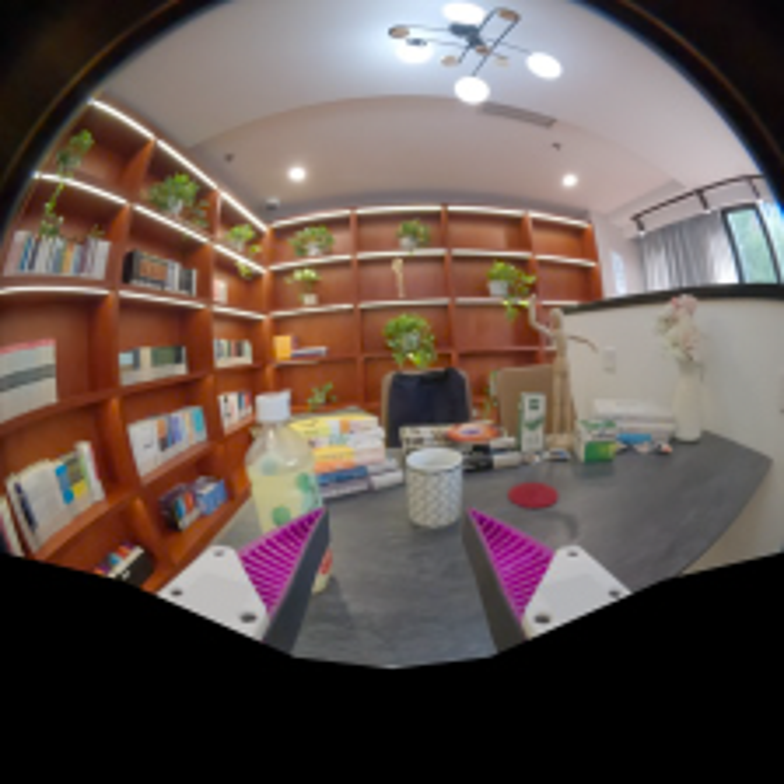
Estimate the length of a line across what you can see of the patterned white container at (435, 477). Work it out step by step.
Real size: about 7.1 cm
Edge pixels: (407, 488), (460, 488)
Apparent size = 460 - 407 = 53 px
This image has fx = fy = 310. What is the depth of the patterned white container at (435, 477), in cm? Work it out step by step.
Depth = focal length * real size / apparent size = 310 * 7.1 / 53 = 41.5 cm
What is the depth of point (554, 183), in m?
1.997
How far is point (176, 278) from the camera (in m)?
1.360
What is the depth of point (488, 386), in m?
2.735
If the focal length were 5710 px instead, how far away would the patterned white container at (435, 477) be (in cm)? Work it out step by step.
Depth = focal length * real size / apparent size = 5710 * 7.1 / 53 = 764.9 cm
